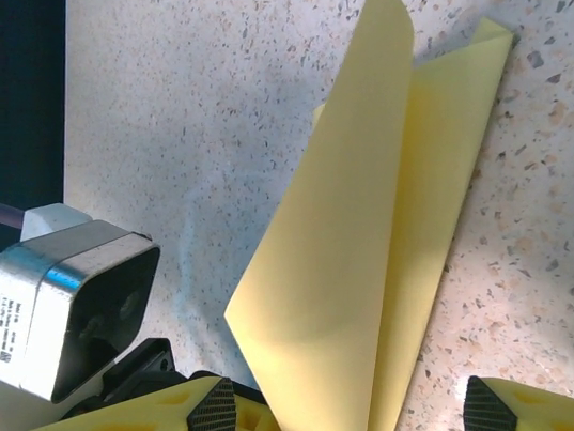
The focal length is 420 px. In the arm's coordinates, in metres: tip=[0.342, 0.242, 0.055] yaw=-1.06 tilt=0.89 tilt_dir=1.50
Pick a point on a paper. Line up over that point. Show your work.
Paper: at (331, 303)
Spot straight below the gripper: (463, 355)
Gap right in the picture ≈ -0.015 m
Gap up in the picture ≈ 0.019 m
Picture right, in the arm's axes = (cos(yaw), sin(yaw)) = (cos(-1.06), sin(-1.06)) = (0.489, -0.872)
Picture up, in the arm's axes = (-sin(yaw), cos(yaw)) = (0.872, 0.489)
Move = gap right × picture right + gap up × picture up = -0.015 × (0.489, -0.872) + 0.019 × (0.872, 0.489) = (0.009, 0.022) m
New position = tip + move = (0.342, 0.242) + (0.009, 0.022) = (0.351, 0.264) m
Length of the move = √(0.009² + 0.022²) = 0.024 m
Lined up to begin with (within 0.02 m)? 0.024 ≥ 0.02, so no
